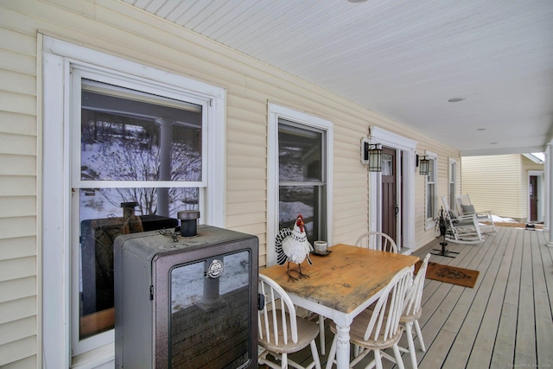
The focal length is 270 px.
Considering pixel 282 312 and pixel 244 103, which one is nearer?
pixel 282 312

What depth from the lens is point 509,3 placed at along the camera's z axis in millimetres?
1574

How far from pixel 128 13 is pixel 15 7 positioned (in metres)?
0.52

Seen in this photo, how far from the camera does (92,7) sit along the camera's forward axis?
57.2 inches

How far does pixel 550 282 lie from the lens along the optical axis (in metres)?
4.04

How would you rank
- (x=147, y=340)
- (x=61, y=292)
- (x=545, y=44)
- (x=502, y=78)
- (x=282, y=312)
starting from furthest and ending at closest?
(x=502, y=78)
(x=545, y=44)
(x=282, y=312)
(x=61, y=292)
(x=147, y=340)

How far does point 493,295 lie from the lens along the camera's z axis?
3.57 meters

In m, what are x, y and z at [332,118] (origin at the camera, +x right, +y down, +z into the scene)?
(0.68, -0.80, 3.24)

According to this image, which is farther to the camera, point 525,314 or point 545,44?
point 525,314

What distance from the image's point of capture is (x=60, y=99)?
1339 millimetres

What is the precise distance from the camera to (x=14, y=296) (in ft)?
4.09

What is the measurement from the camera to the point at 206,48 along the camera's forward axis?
200cm

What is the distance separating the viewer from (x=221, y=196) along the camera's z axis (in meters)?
2.06

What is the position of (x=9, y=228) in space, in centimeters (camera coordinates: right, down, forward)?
(-125, 21, 124)

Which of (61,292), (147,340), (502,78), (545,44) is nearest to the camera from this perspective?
(147,340)

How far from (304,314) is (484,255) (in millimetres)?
4798

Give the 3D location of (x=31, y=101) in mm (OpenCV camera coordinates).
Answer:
(-1184, -401, 1283)

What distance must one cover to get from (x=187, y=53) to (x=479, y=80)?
2966 millimetres

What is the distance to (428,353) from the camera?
2375 millimetres

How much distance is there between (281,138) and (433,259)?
4.39 m

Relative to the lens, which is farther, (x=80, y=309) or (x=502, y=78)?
(x=502, y=78)

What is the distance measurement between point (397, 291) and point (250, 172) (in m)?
1.44

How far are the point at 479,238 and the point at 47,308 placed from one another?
8.18 m
